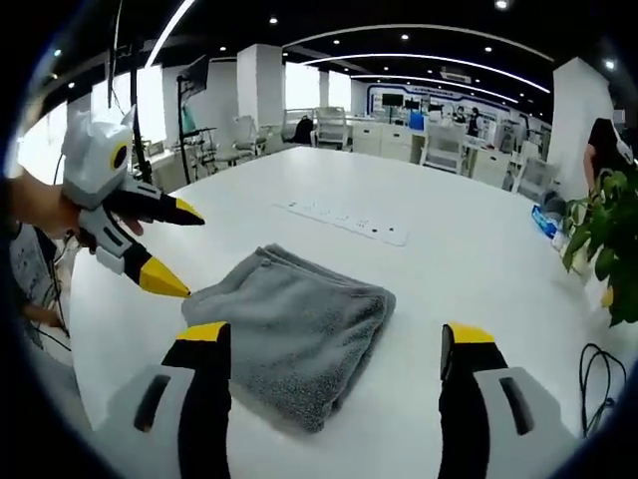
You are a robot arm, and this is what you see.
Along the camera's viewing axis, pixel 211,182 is 26 in out.
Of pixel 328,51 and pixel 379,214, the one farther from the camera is pixel 328,51.
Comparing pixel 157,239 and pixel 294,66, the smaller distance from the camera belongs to pixel 157,239.
